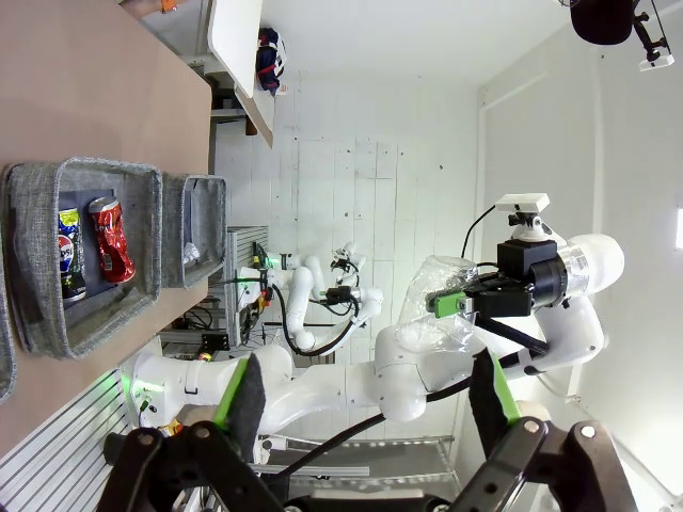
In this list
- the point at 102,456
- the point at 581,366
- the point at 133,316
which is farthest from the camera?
the point at 581,366

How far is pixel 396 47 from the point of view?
2653 millimetres

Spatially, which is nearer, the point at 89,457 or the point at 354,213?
the point at 89,457

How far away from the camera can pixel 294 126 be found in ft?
11.004

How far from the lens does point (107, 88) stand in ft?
1.576

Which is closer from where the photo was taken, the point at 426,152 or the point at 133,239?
the point at 133,239

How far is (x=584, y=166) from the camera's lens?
188.6 cm

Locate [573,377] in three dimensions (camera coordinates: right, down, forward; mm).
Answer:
(1333, 668, 1915)

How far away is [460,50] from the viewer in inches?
101.27

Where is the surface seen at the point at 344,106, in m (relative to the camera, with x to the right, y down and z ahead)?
(-0.005, -1.424, 3.338)

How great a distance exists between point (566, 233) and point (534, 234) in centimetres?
201.5

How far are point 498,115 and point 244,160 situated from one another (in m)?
2.295

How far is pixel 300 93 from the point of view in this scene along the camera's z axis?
3301mm

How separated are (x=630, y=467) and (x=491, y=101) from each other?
3040 mm

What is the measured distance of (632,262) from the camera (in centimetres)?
152.3

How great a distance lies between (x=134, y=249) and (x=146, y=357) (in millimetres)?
420

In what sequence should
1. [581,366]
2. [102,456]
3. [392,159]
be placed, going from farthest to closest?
[392,159] > [581,366] > [102,456]

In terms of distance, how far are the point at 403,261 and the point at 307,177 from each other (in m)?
1.182

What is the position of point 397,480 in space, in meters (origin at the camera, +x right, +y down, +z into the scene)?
(0.534, 2.208, 3.470)

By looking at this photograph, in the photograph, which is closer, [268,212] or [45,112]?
[45,112]

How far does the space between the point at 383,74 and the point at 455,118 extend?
795mm

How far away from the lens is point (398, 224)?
3545 mm

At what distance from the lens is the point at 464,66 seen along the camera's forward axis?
288.2 centimetres
